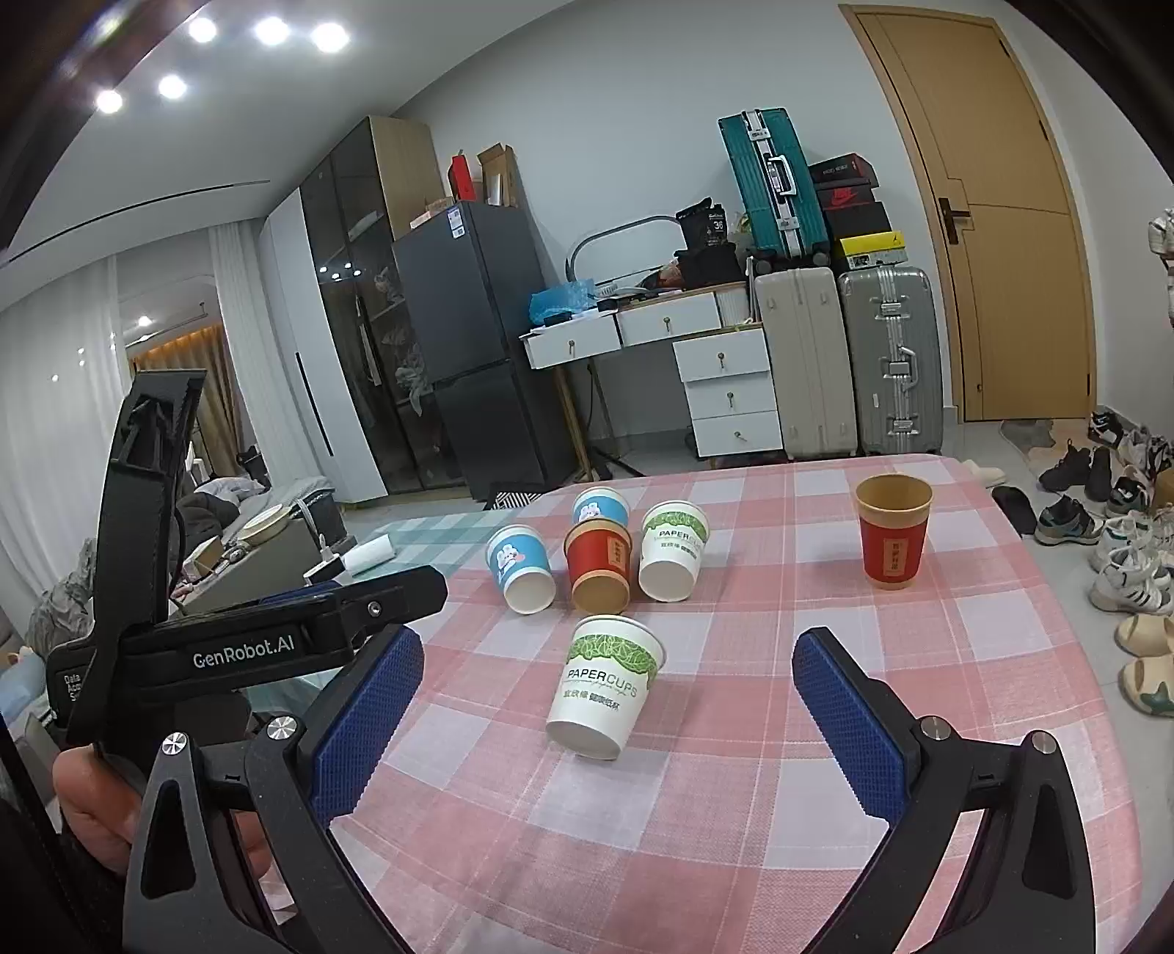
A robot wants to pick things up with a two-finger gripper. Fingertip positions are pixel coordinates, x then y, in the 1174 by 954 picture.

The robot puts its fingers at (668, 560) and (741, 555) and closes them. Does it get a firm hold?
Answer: No

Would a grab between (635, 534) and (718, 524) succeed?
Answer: Yes

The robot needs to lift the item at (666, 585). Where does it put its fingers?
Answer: [[633, 554], [714, 543]]

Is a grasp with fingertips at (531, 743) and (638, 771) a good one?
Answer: No

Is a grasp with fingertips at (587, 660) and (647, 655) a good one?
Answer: No

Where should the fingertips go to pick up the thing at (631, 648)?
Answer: [[547, 685], [668, 691]]

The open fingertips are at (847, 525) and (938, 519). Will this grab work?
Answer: Yes

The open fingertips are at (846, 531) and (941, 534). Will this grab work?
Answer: Yes

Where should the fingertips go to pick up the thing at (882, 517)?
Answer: [[846, 520], [941, 523]]

